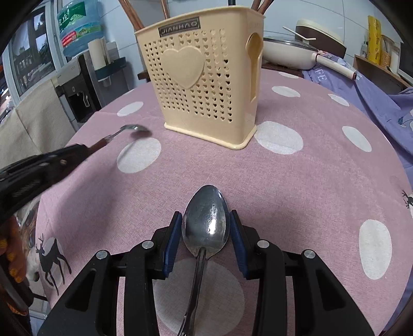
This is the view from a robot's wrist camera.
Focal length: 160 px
How far is the all-metal spoon at (x=206, y=230) from where the picture was taken?
Answer:
Roughly 10.7 centimeters.
Distance of the spot at pixel (x=276, y=216) from camera < 5 centimeters?
Answer:
No.
Which one's further back, the spot at pixel (x=329, y=141) or the holder at (x=206, y=85)?
Answer:
The spot at pixel (x=329, y=141).
